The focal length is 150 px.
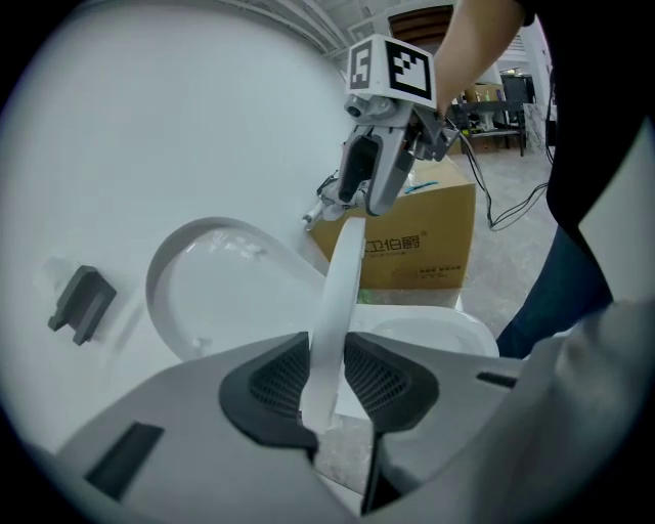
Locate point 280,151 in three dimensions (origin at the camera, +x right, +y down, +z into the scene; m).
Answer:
(-0.242, -0.585, 0.720)

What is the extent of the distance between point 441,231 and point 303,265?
60.3cm

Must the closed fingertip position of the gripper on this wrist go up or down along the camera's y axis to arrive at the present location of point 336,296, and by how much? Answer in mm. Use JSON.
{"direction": "up", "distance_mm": 26}

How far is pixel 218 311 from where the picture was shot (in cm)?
28.1

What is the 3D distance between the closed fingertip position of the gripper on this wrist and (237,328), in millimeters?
299

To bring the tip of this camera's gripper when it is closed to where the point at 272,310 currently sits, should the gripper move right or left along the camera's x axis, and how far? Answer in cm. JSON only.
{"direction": "left", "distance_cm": 14.7}

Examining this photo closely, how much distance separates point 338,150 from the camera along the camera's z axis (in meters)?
1.292

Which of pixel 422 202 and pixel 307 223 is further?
pixel 307 223

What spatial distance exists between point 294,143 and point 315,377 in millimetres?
1088

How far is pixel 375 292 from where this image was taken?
1.071 meters

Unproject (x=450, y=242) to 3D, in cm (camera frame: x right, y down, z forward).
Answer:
(57.7, -8.0, 59.2)

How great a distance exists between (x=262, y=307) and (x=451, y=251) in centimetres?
82.7

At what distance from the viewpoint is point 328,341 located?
104mm

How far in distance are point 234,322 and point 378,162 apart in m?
0.390

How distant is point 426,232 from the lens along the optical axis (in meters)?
0.608

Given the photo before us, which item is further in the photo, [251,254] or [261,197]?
[261,197]

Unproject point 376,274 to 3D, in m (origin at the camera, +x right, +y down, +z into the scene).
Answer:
(0.321, 0.098, 0.945)

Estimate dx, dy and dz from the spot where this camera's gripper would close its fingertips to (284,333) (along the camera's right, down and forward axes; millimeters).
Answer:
(-121, 148, 279)

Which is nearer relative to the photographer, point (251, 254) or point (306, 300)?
point (251, 254)

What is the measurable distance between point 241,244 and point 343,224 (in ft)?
1.631

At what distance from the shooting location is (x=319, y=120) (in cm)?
108.9

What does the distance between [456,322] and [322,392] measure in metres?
0.483

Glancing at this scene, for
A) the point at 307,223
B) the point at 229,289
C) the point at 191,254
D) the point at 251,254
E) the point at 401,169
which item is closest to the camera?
the point at 401,169

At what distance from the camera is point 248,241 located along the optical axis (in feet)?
1.230

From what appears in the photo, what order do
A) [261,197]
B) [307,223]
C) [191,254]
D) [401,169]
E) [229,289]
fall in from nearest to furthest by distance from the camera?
[401,169]
[191,254]
[229,289]
[261,197]
[307,223]

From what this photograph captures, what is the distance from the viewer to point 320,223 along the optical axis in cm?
78.4

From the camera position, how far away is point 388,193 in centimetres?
15.4
